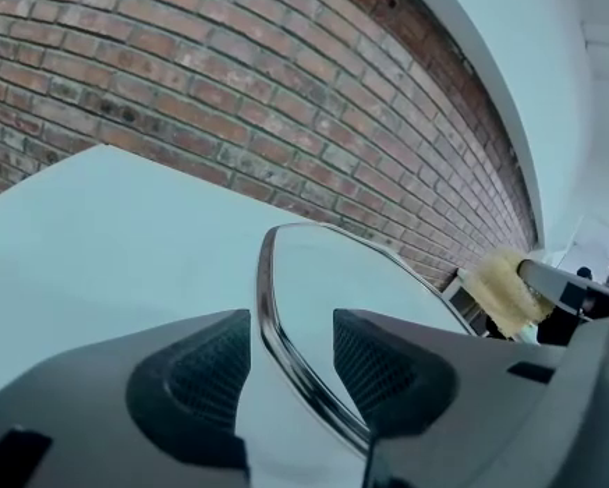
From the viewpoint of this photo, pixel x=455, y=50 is 0.429 m away.
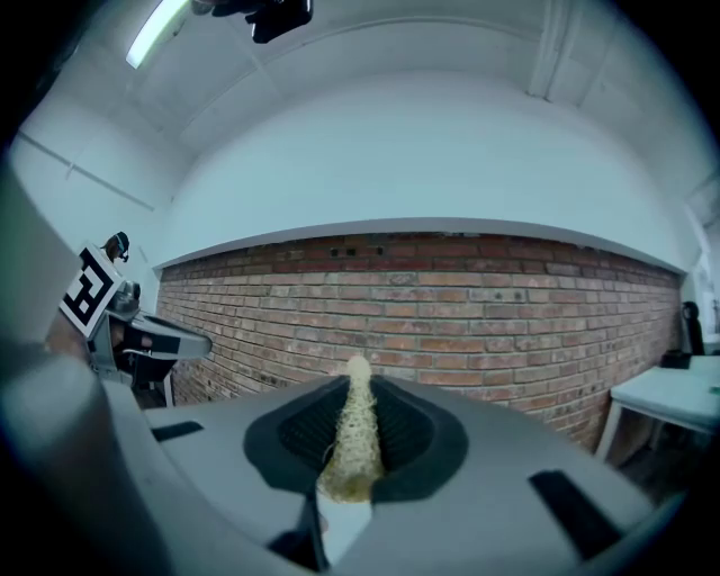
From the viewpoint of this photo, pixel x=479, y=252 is 0.565 m away.
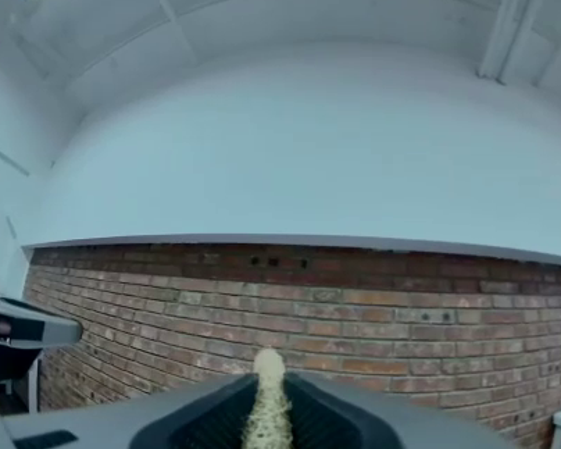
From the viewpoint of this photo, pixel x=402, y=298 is 0.650 m away.
